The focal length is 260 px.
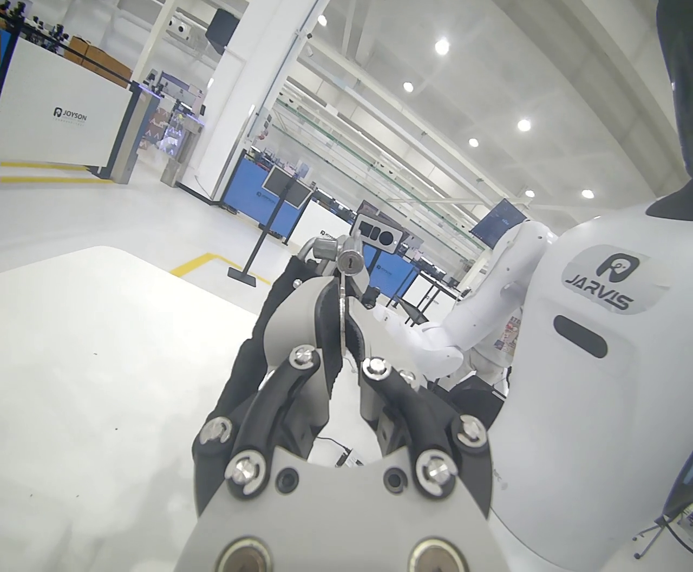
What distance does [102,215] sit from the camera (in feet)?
6.955

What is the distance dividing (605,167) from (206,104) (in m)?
6.041

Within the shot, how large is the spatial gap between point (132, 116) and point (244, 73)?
69.48 inches

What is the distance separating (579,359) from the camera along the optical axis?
26.8cm

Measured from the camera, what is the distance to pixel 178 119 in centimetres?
367.2

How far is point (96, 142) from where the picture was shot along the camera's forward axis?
7.992ft

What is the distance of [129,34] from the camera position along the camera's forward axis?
13.689 feet

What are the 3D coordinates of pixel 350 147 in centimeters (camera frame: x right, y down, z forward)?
(19.1, -376.3, 638.7)

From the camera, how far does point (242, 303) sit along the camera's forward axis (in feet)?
7.530

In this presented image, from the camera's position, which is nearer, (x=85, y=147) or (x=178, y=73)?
(x=85, y=147)

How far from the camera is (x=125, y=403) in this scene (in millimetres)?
339

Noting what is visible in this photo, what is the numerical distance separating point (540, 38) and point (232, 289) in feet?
14.831

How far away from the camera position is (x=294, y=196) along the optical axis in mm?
2464

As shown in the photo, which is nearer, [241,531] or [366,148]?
[241,531]

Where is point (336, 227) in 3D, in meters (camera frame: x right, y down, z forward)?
(-0.098, -1.195, 4.415)

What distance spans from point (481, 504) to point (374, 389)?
3.9cm

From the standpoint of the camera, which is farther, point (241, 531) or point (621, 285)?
point (621, 285)

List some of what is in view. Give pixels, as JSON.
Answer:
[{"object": "key", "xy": [342, 318]}, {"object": "keyhole", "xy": [350, 264]}]
